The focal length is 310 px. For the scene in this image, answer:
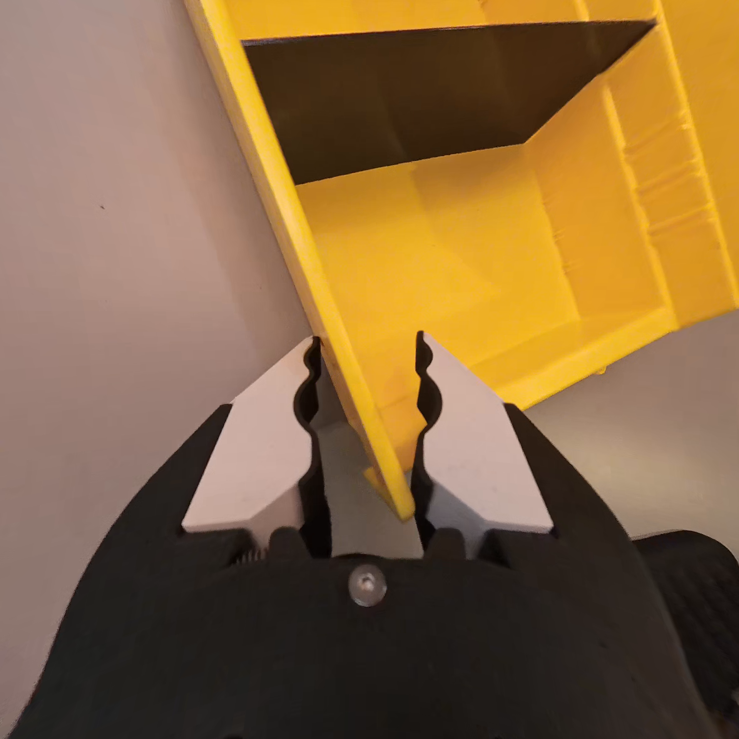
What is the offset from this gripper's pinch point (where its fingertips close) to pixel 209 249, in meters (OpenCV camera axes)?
(-0.080, -0.045, 0.004)

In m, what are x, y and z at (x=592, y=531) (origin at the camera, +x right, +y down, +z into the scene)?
(0.043, 0.031, 0.060)

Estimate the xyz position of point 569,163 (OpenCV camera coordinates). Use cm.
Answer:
(12.2, -12.6, 18.9)

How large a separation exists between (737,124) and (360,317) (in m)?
0.18

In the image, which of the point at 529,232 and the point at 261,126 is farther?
the point at 529,232

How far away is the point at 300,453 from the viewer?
0.251 ft

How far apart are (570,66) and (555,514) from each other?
201mm

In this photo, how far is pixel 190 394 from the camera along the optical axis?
0.495 feet

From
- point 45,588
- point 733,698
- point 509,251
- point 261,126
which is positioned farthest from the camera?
point 733,698

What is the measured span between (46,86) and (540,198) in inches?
10.63

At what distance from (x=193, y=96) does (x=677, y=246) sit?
25.9 centimetres

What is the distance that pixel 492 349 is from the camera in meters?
0.20

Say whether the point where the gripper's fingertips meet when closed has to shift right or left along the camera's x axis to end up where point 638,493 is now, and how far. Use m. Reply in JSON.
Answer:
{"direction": "right", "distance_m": 0.208}

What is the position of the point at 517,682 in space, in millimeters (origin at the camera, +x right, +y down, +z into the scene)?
(19, 40, 40)

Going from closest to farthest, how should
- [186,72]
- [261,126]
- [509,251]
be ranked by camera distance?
[261,126]
[186,72]
[509,251]

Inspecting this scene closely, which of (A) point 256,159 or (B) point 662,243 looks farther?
(B) point 662,243

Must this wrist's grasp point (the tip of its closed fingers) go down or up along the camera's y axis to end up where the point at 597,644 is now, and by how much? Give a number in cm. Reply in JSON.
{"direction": "down", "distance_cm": 5.4}

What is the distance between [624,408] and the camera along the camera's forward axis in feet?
0.79

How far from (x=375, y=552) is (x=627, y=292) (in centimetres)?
21.6

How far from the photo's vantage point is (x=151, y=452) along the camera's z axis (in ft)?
0.48

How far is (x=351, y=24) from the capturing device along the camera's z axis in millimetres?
177

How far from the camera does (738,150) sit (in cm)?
13.5

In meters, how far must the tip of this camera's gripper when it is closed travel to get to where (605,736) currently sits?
0.13

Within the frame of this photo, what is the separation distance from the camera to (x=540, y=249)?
0.21 metres

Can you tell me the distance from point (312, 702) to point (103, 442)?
0.499ft

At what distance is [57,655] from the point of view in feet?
0.15
